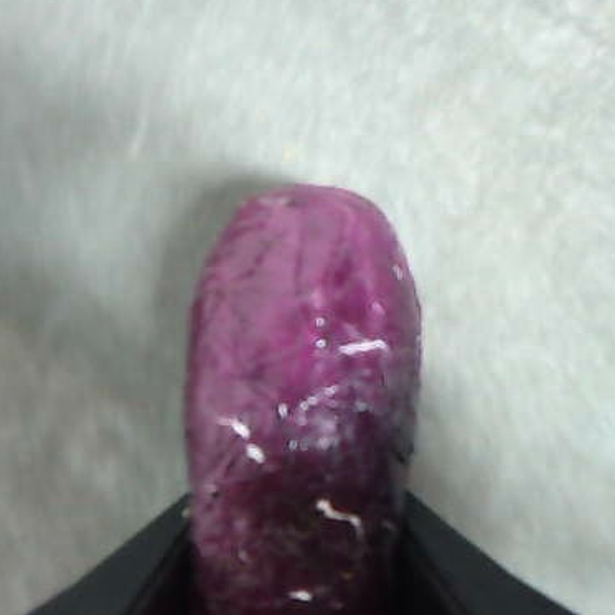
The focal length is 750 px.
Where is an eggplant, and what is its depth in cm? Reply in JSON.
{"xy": [302, 459], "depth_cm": 9.7}
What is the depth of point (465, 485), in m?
0.149
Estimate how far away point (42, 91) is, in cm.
16.1
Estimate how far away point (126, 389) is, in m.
0.154
